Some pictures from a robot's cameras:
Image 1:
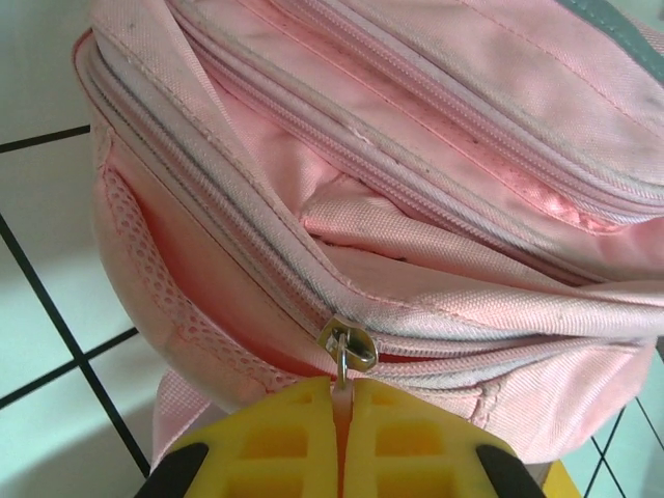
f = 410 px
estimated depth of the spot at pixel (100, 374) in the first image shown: 7.1 inches.
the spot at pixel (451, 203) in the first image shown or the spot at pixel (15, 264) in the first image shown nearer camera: The spot at pixel (451, 203) in the first image shown.
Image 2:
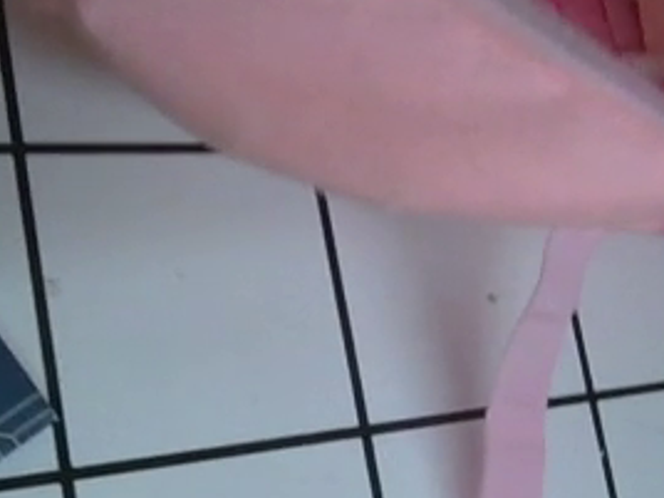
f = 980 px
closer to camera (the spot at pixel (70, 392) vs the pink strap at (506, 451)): The spot at pixel (70, 392).
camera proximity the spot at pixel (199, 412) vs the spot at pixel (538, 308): The spot at pixel (199, 412).
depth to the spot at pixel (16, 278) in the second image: 11.4 inches.
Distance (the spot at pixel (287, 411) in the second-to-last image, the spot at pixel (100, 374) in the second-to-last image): 5.7 inches.
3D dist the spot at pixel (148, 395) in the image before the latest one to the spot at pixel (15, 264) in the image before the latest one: 3.2 inches.
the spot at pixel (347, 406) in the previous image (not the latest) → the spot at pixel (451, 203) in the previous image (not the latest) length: 3.0 inches.
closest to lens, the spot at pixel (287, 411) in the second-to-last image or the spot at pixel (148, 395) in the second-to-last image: The spot at pixel (287, 411) in the second-to-last image.
